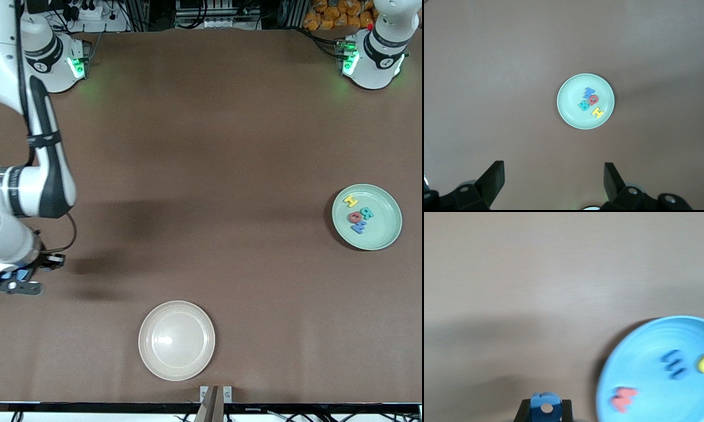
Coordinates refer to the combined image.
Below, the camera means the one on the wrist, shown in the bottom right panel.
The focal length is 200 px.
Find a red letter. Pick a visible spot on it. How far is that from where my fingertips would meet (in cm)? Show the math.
Where the fingertips would meet: at (546, 409), depth ≈ 16.4 cm
Red letter: at (622, 399), depth ≈ 25.7 cm
Forward = object depth - fingertip depth = 25.7 - 16.4 = 9.3 cm
Right of the fingertips ≈ 9.2 cm
Down from the fingertips ≈ 2.1 cm
Straight-line distance = √(forward² + right² + down²) = √(9.3² + 9.2² + 2.1²) = 13.2 cm
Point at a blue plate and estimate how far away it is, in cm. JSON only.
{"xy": [682, 418], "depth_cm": 27.3}
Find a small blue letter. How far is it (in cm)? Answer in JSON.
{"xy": [546, 416], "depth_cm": 14.4}
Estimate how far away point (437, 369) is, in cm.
23.7
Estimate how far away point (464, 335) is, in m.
0.236
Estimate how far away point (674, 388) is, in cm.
26.8
